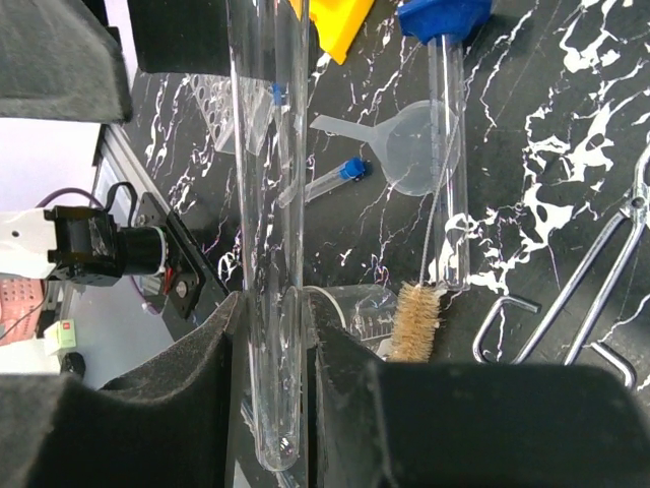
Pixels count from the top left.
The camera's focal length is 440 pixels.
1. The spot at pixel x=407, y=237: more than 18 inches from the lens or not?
No
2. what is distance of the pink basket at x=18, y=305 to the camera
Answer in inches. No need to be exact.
That's 35 inches.
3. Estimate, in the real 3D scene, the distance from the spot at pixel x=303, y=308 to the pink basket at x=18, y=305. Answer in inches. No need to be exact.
They're about 40 inches apart.
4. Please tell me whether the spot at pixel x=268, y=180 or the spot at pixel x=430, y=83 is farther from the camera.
Farther: the spot at pixel x=430, y=83
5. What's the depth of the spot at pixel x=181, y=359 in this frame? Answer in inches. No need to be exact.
Looks like 3 inches.
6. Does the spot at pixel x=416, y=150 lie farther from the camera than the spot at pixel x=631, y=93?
Yes
